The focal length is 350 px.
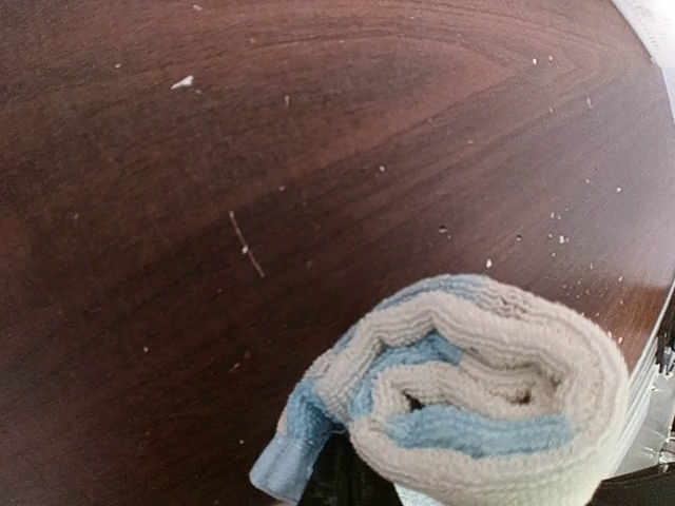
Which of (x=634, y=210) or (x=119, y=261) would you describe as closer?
(x=119, y=261)

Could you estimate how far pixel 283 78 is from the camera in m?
0.085

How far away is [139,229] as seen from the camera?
0.072 meters

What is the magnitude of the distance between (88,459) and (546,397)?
4.54 inches

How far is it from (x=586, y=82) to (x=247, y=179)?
0.729 ft

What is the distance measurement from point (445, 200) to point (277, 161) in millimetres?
58

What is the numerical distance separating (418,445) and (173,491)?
6.9 centimetres

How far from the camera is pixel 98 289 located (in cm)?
6.8

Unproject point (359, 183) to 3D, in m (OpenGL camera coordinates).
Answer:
(0.004, 0.023, -0.099)

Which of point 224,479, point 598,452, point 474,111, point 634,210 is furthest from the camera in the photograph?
point 634,210

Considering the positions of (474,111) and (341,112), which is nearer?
(341,112)

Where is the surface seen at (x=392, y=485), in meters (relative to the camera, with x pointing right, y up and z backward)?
(0.010, -0.047, -0.065)

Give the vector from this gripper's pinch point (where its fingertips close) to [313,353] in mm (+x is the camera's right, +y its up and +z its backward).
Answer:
(-10, 28, -3)

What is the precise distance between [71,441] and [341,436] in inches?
2.84

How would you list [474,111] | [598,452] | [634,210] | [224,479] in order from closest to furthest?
[598,452] → [224,479] → [474,111] → [634,210]

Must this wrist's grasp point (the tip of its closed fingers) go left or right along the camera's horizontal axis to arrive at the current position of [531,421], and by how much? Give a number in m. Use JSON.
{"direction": "right", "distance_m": 0.040}

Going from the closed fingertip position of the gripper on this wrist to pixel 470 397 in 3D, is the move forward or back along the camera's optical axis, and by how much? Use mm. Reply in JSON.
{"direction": "back", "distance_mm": 20}

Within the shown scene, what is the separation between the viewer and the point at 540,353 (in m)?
0.071

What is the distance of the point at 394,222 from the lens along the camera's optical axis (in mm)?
105

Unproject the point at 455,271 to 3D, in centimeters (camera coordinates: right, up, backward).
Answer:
(3.8, -0.3, -11.9)

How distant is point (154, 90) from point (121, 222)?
0.033 m

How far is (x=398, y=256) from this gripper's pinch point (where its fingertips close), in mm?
59

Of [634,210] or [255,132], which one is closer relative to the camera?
[255,132]

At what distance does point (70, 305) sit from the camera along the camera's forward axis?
0.065 meters

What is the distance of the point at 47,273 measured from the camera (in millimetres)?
62

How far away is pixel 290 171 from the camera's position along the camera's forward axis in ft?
0.291

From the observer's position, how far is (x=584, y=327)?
74 mm
